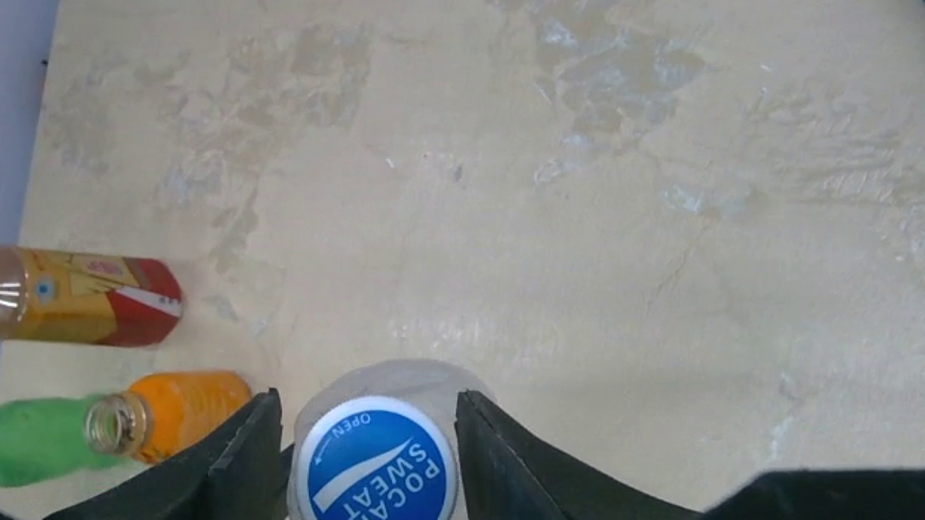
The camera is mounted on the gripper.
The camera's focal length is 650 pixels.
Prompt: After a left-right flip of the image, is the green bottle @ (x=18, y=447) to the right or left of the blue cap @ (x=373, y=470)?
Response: Right

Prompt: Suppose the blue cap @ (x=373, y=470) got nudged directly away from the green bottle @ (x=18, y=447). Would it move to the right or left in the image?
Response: Right

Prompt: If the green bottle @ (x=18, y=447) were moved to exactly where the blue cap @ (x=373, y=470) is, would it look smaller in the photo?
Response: No

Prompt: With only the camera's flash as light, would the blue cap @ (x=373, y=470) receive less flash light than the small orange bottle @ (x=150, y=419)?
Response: No

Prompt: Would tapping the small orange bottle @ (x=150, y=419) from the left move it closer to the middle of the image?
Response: Yes

